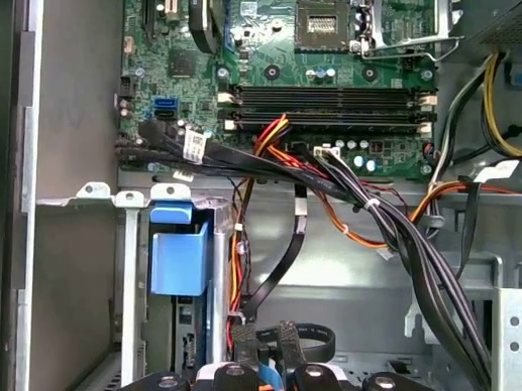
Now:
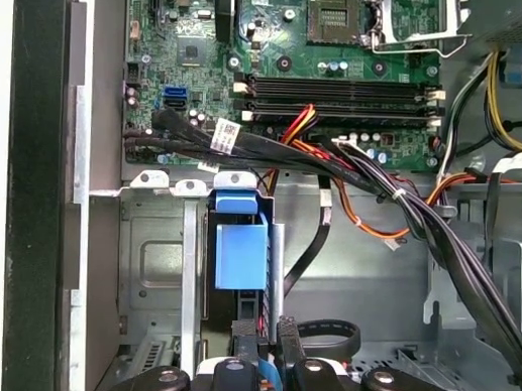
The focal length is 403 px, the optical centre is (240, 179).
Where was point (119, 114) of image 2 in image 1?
[114, 124]
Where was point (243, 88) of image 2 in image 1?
[228, 98]
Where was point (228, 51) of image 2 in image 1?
[217, 62]
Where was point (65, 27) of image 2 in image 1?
[12, 55]
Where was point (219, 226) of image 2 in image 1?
[156, 234]
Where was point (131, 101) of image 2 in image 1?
[123, 112]
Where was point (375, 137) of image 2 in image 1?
[362, 144]
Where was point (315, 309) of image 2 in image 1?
[305, 317]
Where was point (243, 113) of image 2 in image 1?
[226, 122]
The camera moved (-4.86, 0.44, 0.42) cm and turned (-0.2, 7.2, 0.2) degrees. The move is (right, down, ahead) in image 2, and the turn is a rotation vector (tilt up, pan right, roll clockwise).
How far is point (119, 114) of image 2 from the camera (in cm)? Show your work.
Match in image 1: (114, 124)
Lens distortion: small
Without the rotation = (114, 124) rotated by (0.2, -7.2, -0.2) degrees = (56, 120)
Disparity in x = 56 - 119 = -63 px
Pixels from centre = 56 - 240 = -184 px
Depth = (focal length · move right - pixels from centre · move ahead) / disparity = (403 · (-4.86) - (-184) · 0.42) / (-63) = (-1958.58 - (-77.28)) / (-63) = -1881.3 / (-63) = 29.9 cm
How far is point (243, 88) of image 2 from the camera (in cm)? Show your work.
Match in image 1: (228, 98)
Lens distortion: small
Without the rotation = (228, 98) rotated by (0.2, -7.2, -0.2) degrees = (177, 96)
Disparity in x = 177 - 243 = -66 px
Pixels from centre = 177 - 240 = -63 px
Depth = (focal length · move right - pixels from centre · move ahead) / disparity = (403 · (-4.86) - (-63) · 0.42) / (-66) = (-1958.58 - (-26.46)) / (-66) = -1932.12 / (-66) = 29.3 cm
